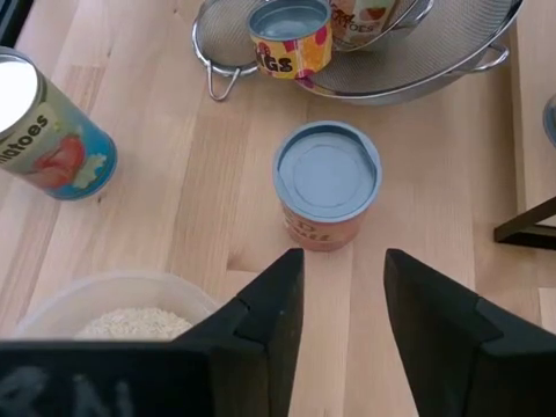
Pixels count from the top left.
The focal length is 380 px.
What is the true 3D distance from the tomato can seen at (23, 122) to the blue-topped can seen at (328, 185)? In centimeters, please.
About 18 centimetres.
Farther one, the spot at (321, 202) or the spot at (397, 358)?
It would be the spot at (397, 358).
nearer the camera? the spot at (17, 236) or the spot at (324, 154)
the spot at (324, 154)
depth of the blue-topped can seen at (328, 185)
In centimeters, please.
Roughly 22 centimetres from the viewpoint.
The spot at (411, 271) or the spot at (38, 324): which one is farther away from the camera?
The spot at (38, 324) is farther.
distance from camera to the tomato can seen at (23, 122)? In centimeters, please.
About 23 centimetres from the camera.
